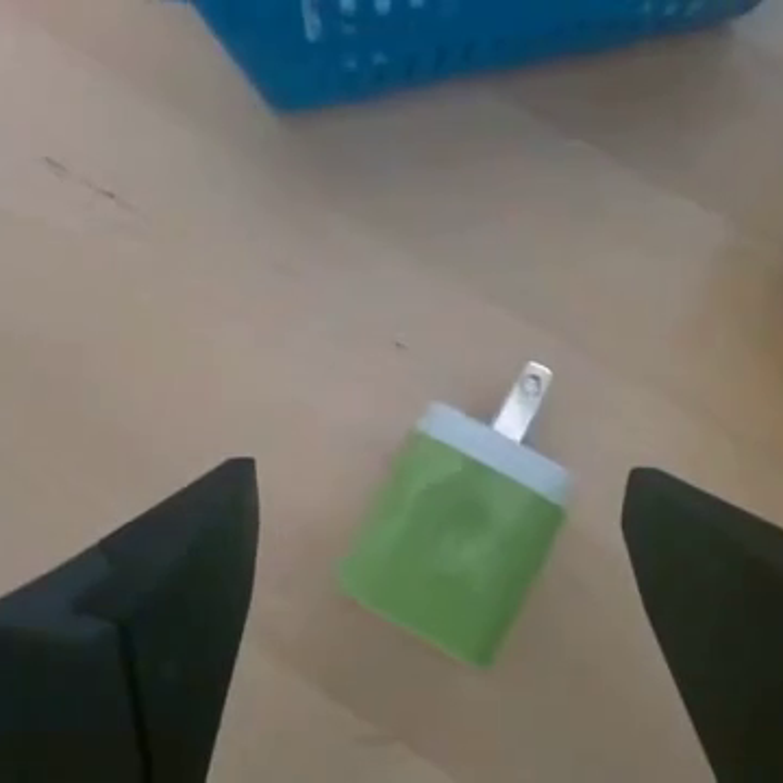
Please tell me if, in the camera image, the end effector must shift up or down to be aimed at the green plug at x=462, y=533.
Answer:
down
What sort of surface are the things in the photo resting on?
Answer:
They are on a light brown surface that looks like wood.
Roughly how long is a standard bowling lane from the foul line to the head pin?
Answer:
It is 60 feet, or about 18.3 metres.
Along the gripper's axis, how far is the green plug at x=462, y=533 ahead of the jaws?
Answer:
approximately 1.1 centimetres
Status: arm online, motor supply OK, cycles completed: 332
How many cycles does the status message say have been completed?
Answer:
The status message says 332 cycles have been completed.
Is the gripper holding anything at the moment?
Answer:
No, the gripper doesn't appear to be holding anything.
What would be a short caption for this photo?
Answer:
Green plug between open gripper jaws
